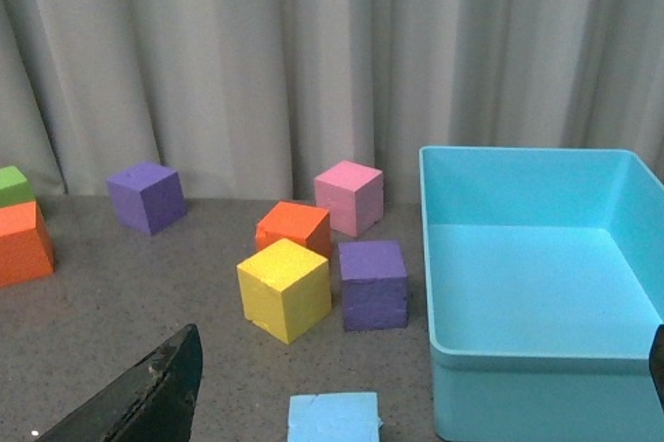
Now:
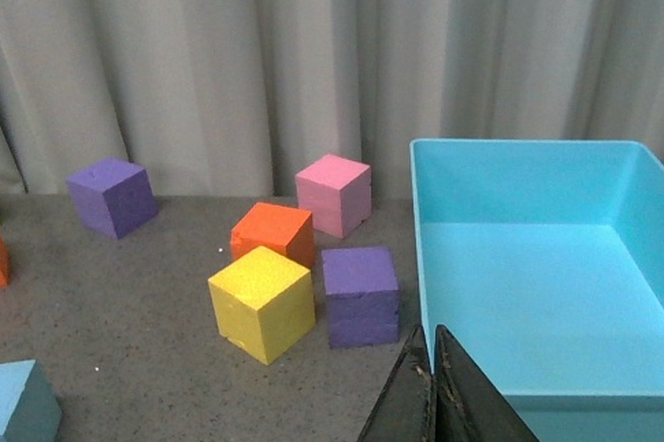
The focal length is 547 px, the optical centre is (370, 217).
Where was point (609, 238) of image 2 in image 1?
[603, 240]
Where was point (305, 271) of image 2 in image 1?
[324, 260]
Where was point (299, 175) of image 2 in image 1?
[317, 179]
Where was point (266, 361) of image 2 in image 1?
[287, 341]
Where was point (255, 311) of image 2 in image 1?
[279, 292]
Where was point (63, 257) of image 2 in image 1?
[102, 250]
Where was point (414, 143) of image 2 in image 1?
[423, 149]
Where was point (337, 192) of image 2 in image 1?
[352, 194]
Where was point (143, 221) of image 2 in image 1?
[173, 219]
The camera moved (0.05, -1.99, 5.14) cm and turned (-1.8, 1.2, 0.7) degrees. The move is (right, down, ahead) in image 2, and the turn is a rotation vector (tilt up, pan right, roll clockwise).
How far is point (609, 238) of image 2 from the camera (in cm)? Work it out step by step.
Match in image 1: (603, 240)
Lens distortion: small
With the camera's turn undone = (603, 240) rotated by (1.8, -1.2, -0.7) degrees = (590, 220)
Shift in x = 590 - 609 = -19 px
Pixels from centre = 590 - 370 = 220 px
Depth = (focal length · move right - pixels from centre · move ahead) / shift = (547 · 0.05 - 220 · 5.14) / (-19) = (27.35 - 1130.8) / (-19) = -1103.45 / (-19) = 58.1 cm
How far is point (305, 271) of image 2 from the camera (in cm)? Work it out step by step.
Match in image 1: (324, 260)
Lens distortion: small
With the camera's turn undone = (324, 260) rotated by (1.8, -1.2, -0.7) degrees = (313, 243)
Shift in y = 243 - 271 = -28 px
Pixels from centre = 243 - 217 = 26 px
Depth = (focal length · move down - pixels from centre · move ahead) / shift = (547 · (-1.99) - 26 · 5.14) / (-28) = (-1088.53 - 133.64) / (-28) = -1222.17 / (-28) = 43.6 cm
